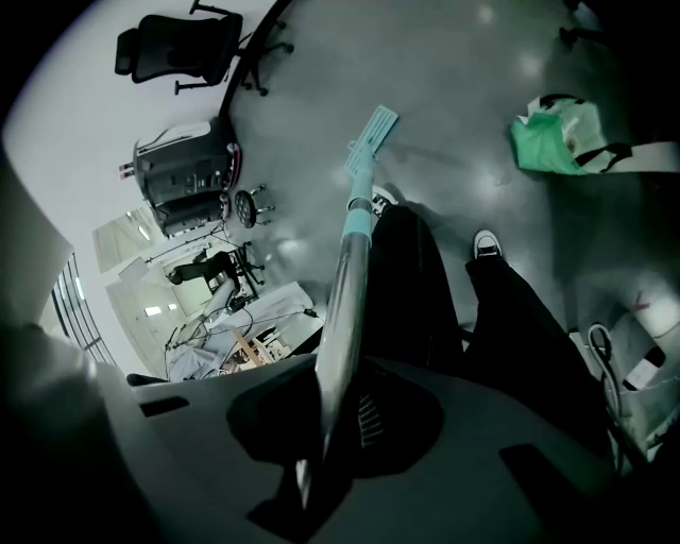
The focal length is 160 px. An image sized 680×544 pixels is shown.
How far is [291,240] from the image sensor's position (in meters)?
1.27

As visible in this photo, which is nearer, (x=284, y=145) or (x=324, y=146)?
(x=324, y=146)

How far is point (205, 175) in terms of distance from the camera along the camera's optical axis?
1144mm

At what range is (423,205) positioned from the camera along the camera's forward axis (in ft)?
1.93

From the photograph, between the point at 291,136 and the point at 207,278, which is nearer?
the point at 291,136

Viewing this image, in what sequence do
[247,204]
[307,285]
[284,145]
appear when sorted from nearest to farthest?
[284,145], [247,204], [307,285]

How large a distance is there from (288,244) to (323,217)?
0.52 m

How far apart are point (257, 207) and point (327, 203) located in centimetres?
94.6

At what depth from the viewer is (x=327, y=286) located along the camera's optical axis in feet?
4.05

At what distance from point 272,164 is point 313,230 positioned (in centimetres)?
63.4

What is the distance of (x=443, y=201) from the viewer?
53.2cm

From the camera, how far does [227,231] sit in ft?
7.74

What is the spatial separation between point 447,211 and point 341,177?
534mm

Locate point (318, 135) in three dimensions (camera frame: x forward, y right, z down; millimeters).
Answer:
(720, -124, -749)

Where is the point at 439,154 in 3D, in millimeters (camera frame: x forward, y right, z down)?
(463, 367, -438)

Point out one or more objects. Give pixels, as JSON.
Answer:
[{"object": "mop handle", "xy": [346, 303]}]

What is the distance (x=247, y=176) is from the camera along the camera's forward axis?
1.33m

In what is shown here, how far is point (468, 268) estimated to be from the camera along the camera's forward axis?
545 millimetres
